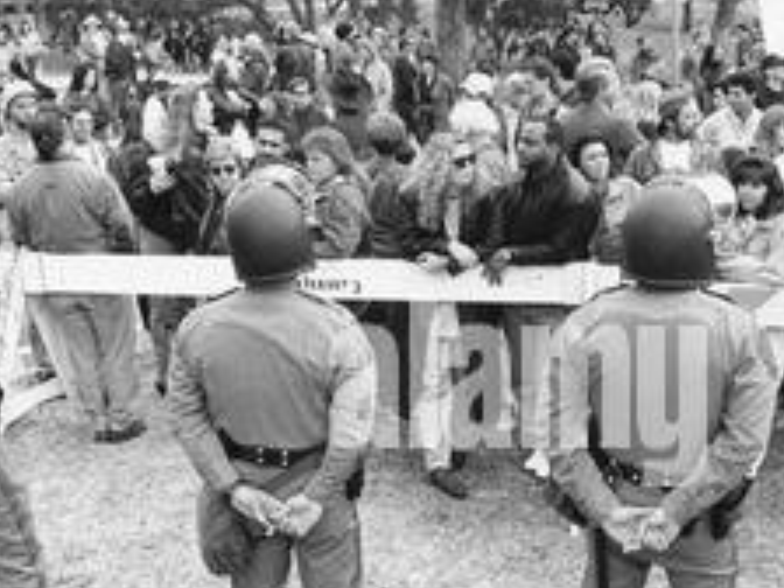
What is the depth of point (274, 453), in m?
4.266
